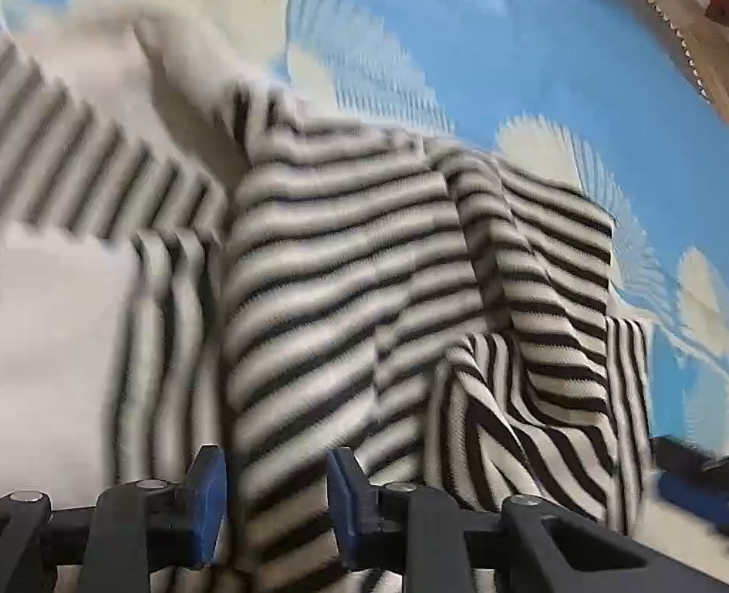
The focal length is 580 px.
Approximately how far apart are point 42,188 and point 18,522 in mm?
175

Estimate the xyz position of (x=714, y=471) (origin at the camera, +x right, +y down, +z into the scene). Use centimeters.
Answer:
(17.2, 8.0, 23.1)

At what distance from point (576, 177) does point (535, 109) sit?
0.073m

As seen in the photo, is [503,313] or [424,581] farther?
[503,313]

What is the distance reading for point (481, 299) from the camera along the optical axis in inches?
11.89

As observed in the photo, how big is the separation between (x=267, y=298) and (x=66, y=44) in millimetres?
175

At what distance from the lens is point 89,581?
2.50 inches

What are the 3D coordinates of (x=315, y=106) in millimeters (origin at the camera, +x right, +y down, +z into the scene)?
(-27, -115, 337)

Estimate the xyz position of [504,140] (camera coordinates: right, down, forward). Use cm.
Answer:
(11.6, -12.6, 44.7)

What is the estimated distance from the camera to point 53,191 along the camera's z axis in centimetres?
21.1

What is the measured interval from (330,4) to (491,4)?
24.3 cm

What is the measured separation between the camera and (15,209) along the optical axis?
0.655 ft

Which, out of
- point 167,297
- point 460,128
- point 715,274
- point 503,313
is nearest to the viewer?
point 167,297

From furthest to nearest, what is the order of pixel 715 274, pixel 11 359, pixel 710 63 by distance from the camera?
pixel 710 63 → pixel 715 274 → pixel 11 359

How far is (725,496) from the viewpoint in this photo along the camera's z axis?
226 mm

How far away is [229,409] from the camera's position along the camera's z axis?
21.1 centimetres

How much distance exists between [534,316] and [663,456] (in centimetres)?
10.0

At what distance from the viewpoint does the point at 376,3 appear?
1.389 feet

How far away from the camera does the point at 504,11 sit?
557 mm

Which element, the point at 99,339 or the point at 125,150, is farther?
the point at 125,150

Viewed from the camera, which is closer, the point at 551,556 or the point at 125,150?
the point at 551,556

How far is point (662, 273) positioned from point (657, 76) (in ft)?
1.594

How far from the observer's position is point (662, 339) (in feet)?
1.632
